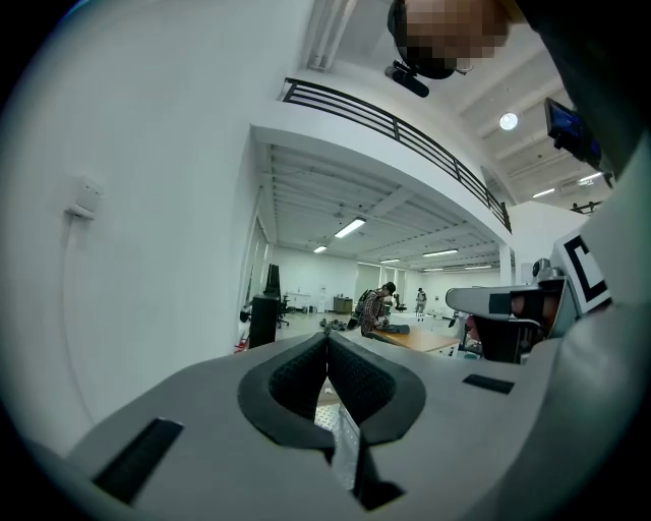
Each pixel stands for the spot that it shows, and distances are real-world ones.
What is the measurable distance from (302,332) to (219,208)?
3645 mm

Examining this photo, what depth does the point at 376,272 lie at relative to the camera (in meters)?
6.355

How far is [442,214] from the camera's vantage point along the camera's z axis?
2366 millimetres

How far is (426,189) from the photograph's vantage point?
1.549 meters

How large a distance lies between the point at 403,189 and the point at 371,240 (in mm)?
2663

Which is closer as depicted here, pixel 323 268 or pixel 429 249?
pixel 429 249

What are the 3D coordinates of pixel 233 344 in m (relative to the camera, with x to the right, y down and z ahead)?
(-1.214, 1.154, 1.765)

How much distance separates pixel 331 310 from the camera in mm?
5930

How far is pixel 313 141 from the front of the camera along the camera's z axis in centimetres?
118.4

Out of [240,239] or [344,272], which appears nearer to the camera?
[240,239]

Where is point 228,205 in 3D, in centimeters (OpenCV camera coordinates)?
(-77.4, -44.9, 110.9)

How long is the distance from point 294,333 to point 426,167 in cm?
413.9

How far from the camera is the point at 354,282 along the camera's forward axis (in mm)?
6230

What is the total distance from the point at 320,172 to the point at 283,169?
0.527 meters

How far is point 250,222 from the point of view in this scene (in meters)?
1.982

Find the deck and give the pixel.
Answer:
(344, 432)

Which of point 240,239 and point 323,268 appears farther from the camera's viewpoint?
point 323,268

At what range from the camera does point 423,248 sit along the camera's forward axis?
438.3 centimetres
